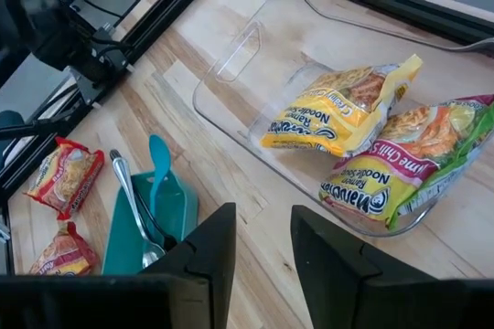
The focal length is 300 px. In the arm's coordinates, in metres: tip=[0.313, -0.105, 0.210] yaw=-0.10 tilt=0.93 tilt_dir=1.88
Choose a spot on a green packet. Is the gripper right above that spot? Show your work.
Green packet: pixel (434, 185)
Where the gripper would land: (356, 277)
Offset right in the picture ~ 0.071 m
Offset up in the picture ~ 0.043 m
Picture right, in the arm's axes = (cos(yaw), sin(yaw)) = (cos(-0.10), sin(-0.10)) = (0.995, -0.100)
Picture up, in the arm's axes = (-sin(yaw), cos(yaw)) = (0.100, 0.995)
Move = offset right * picture right + offset up * picture up = 0.071 * (0.995, -0.100) + 0.043 * (0.100, 0.995) = (0.075, 0.036) m
Target = tip + move = (0.313, -0.105) + (0.075, 0.036) = (0.388, -0.069) m
Length of the move = sqrt(0.075**2 + 0.036**2) = 0.083 m
Lined up (within 0.02 m)? 0.083 >= 0.02, so no
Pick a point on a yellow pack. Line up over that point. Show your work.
Yellow pack: pixel (331, 122)
Where the gripper would land: (356, 277)
Offset right in the picture ~ 0.011 m (measured in the arm's xy plane; from this camera angle, the point appears left of the landing spot)
Offset up in the picture ~ 0.124 m
Picture right, in the arm's axes = (cos(yaw), sin(yaw)) = (cos(-0.10), sin(-0.10)) = (0.995, -0.100)
Picture up, in the arm's axes = (-sin(yaw), cos(yaw)) = (0.100, 0.995)
Move = offset right * picture right + offset up * picture up = 0.011 * (0.995, -0.100) + 0.124 * (0.100, 0.995) = (0.023, 0.122) m
Target = tip + move = (0.313, -0.105) + (0.023, 0.122) = (0.336, 0.017) m
Length of the move = sqrt(0.023**2 + 0.122**2) = 0.124 m
Lined up to begin with (within 0.02 m)? 0.124 >= 0.02, so no
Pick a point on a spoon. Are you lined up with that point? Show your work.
Spoon: pixel (120, 164)
Where the gripper would land: (356, 277)
Offset right in the picture ~ -0.264 m
Offset up in the picture ~ 0.147 m
Picture right, in the arm's axes = (cos(yaw), sin(yaw)) = (cos(-0.10), sin(-0.10)) = (0.995, -0.100)
Picture up, in the arm's axes = (-sin(yaw), cos(yaw)) = (0.100, 0.995)
Move = offset right * picture right + offset up * picture up = -0.264 * (0.995, -0.100) + 0.147 * (0.100, 0.995) = (-0.248, 0.173) m
Target = tip + move = (0.313, -0.105) + (-0.248, 0.173) = (0.065, 0.068) m
Length of the move = sqrt((-0.248)**2 + 0.173**2) = 0.302 m
Lined up (within 0.02 m)? 0.302 >= 0.02, so no
